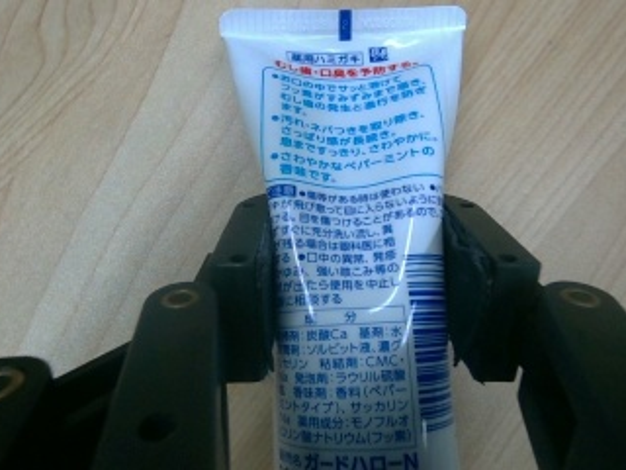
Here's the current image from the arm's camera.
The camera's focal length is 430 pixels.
- Pixel [8, 261] — depth?
- 11.8 cm
- In this picture, how far from the camera is pixel [278, 249]?
- 8.9 cm
- How far off is pixel [155, 138] from whoever took this picture?
- 12.1 cm
